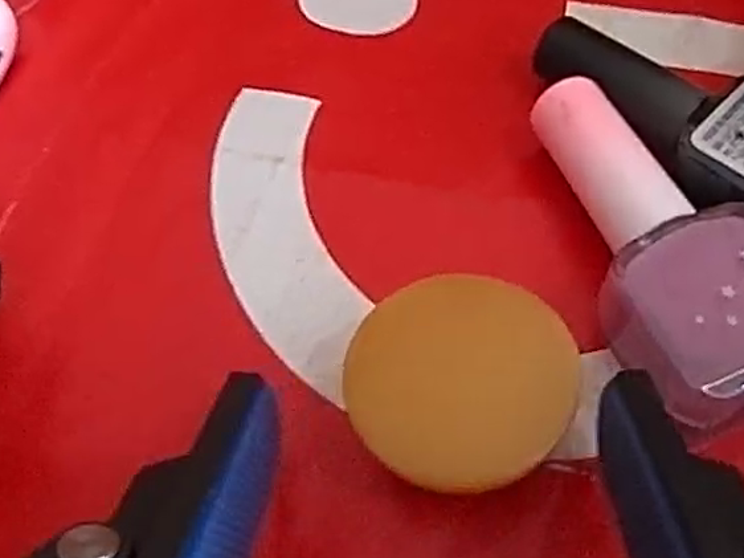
To get to the spot where the orange disc seen at [461, 381] is, the pink polish bottle seen at [686, 253] should go, by the camera's axes, 39 mm left, 19 mm down and 11 mm back.
In image terms, the vertical direction the pink polish bottle seen at [686, 253] must move to reach the black bottle seen at [726, 114] is up.
The orange disc seen at [461, 381], compared to the black bottle seen at [726, 114], appears on the left side in the image.
